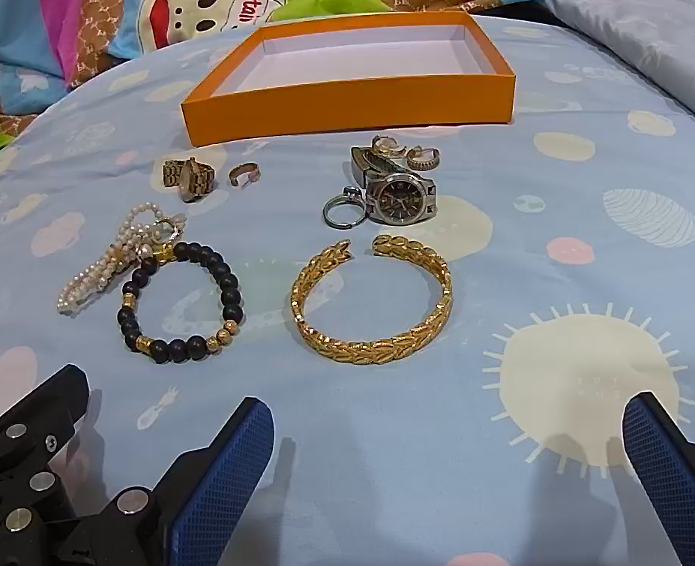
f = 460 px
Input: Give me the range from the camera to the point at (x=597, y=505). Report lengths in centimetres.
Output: 10.5 cm
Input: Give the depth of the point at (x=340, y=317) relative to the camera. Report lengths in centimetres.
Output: 17.0 cm
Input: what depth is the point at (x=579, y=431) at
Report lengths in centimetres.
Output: 12.2 cm
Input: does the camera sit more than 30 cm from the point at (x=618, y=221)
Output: no
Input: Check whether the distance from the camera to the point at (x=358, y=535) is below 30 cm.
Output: yes
